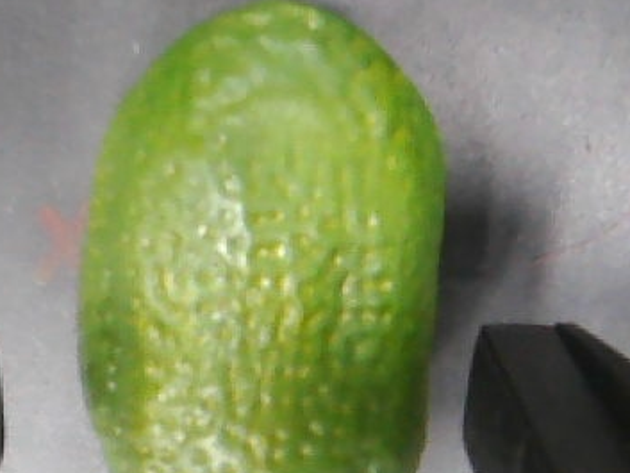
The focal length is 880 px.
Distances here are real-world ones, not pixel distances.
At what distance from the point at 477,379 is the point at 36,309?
0.079 metres

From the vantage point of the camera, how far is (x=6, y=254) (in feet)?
0.505

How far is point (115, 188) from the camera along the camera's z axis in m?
0.117

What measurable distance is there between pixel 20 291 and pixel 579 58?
0.103m

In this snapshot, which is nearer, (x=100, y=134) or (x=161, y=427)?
(x=161, y=427)

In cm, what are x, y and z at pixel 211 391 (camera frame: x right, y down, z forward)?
(-1.3, 1.9, 10.9)

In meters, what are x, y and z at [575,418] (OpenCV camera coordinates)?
(0.028, 0.020, 0.104)

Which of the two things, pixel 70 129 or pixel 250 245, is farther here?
pixel 70 129

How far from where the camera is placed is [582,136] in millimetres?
148

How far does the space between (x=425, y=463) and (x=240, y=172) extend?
0.253 feet

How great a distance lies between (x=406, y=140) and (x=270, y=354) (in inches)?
1.20

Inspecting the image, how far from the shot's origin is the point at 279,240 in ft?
0.342

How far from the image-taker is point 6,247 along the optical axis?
15.4cm

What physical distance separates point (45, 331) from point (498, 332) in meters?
0.081

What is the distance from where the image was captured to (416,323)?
112 mm

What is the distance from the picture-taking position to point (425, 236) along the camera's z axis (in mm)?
110

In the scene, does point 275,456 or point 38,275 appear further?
point 38,275

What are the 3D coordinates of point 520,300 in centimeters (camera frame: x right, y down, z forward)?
(3.4, 1.0, 15.3)

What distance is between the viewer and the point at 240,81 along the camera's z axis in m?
0.110

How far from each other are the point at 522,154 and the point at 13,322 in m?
0.093

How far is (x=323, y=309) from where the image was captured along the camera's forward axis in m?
0.105
